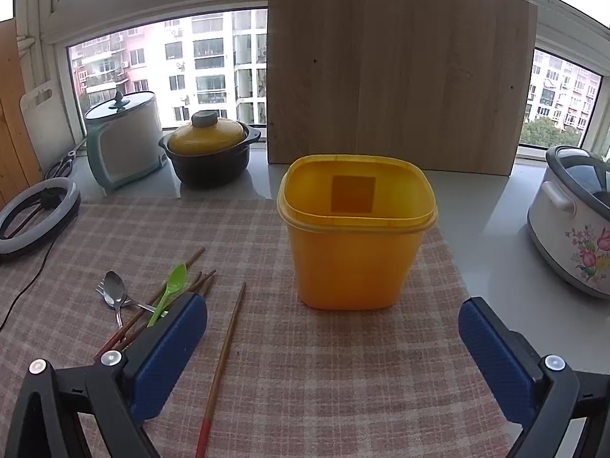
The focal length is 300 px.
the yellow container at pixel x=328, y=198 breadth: 0.117m
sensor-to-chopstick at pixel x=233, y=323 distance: 0.308m
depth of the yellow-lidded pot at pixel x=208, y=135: 0.492m
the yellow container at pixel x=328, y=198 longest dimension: 0.171m
